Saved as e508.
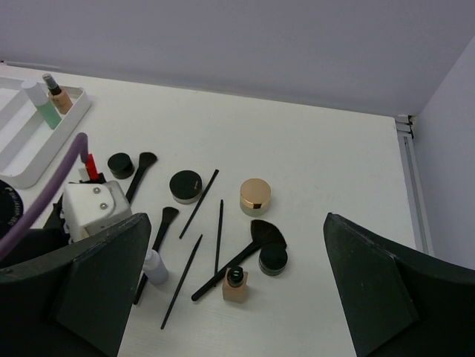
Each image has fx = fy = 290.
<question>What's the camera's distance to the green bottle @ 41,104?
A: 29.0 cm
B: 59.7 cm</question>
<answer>B</answer>
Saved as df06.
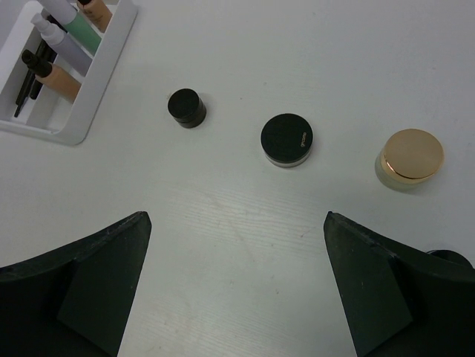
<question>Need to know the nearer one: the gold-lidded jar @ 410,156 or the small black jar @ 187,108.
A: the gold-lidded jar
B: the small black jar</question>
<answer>A</answer>
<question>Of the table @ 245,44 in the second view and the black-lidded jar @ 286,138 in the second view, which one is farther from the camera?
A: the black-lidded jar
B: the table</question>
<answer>B</answer>
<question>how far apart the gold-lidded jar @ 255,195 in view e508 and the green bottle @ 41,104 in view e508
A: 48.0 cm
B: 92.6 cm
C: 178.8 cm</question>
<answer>A</answer>
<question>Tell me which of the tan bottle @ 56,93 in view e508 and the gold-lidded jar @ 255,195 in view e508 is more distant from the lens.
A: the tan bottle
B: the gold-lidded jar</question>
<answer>A</answer>
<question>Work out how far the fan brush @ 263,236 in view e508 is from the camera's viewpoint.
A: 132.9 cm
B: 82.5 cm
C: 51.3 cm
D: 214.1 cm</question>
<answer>C</answer>
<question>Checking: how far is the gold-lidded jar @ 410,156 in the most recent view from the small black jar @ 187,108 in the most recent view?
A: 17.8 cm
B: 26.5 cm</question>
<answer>B</answer>
